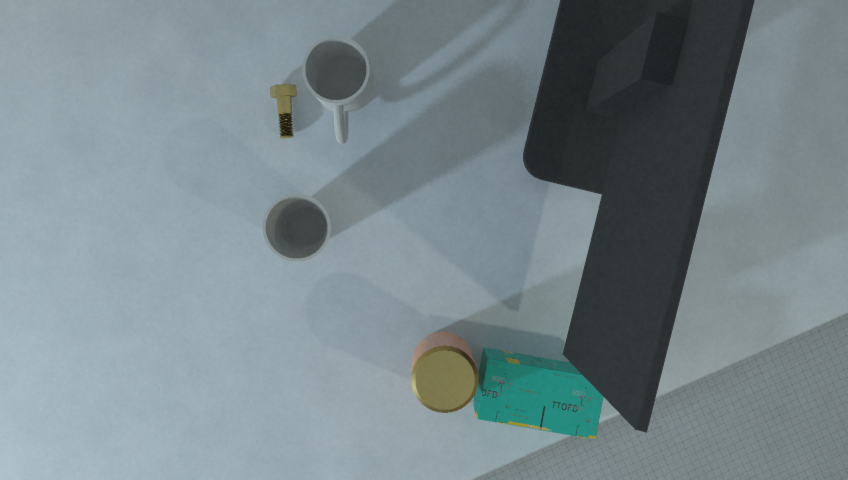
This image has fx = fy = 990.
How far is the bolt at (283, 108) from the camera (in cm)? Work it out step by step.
Actual span: about 5.6 cm
Edge pixels: (283, 84), (283, 137)
Apparent span = 137 - 84 = 53 px
Depth = focal length * actual span / apparent span = 990 * 5.6 / 53 = 104.6 cm
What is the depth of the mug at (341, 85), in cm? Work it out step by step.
Actual span: about 6.6 cm
Edge pixels: (318, 99), (371, 69)
Apparent span = sqrt((371 - 318)^2 + (99 - 69)^2) = 61 px
Depth = focal length * actual span / apparent span = 990 * 6.6 / 61 = 107.1 cm
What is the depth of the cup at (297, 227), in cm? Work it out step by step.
Actual span: about 6.8 cm
Edge pixels: (297, 194), (297, 261)
Apparent span = 261 - 194 = 67 px
Depth = focal length * actual span / apparent span = 990 * 6.8 / 67 = 100.5 cm
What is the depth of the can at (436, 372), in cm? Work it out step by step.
Actual span: about 6.3 cm
Edge pixels: (412, 372), (477, 372)
Apparent span = 477 - 412 = 65 px
Depth = focal length * actual span / apparent span = 990 * 6.3 / 65 = 96.0 cm
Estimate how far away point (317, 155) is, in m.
1.08
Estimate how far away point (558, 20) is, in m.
1.07
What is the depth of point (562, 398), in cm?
101.2
